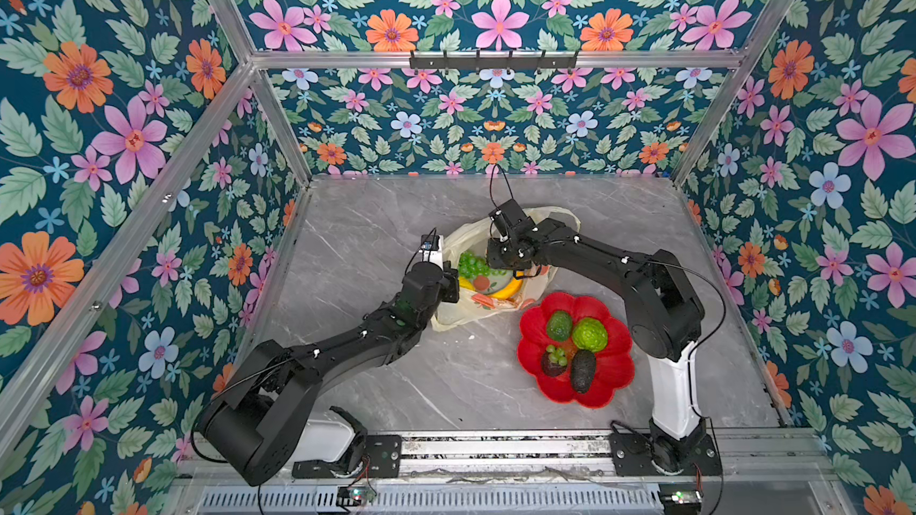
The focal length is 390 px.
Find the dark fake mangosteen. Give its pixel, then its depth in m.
(554, 361), 0.820 m
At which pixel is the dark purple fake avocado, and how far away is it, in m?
(582, 362), 0.828 m
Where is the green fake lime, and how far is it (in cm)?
(589, 333), 84.7 cm
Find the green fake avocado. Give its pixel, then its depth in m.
(559, 324), 0.875 m
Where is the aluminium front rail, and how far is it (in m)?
(749, 455), 0.769 m
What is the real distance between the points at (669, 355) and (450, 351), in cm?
49.5
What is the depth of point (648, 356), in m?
0.566
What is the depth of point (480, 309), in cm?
88.6
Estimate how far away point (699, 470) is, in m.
0.735
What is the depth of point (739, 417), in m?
0.804
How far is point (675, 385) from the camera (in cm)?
58.6
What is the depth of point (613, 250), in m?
0.614
